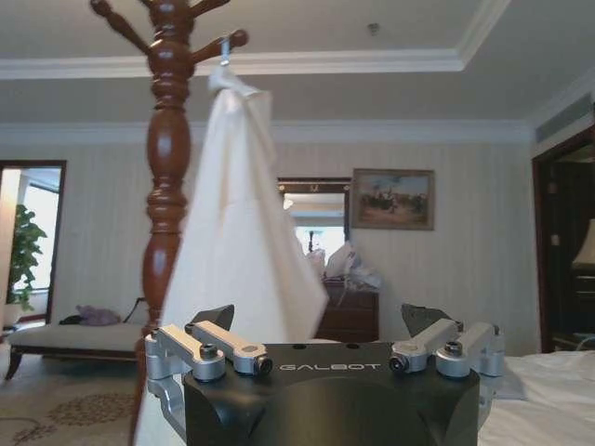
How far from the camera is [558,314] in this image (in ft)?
10.795

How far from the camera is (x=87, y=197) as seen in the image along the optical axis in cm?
389.6

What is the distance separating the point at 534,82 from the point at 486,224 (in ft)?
4.320

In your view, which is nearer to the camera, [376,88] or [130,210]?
[376,88]

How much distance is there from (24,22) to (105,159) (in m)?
1.594

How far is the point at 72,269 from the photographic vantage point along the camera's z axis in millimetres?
3815

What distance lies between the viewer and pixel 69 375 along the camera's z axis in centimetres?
311.2

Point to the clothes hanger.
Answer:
(223, 51)

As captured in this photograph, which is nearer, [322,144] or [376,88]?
[376,88]

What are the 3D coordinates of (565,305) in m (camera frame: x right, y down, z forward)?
(2.398, 0.697, 3.277)

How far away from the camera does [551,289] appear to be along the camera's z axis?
3334mm

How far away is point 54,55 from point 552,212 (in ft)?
14.842

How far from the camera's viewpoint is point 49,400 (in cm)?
254.5

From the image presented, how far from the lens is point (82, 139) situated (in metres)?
3.974

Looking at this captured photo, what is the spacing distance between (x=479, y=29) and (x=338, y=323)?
2.403 m

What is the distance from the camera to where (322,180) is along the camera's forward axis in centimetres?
368.2

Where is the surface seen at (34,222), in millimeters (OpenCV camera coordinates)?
(-3277, -68, 4487)

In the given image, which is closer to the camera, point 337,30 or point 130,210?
point 337,30
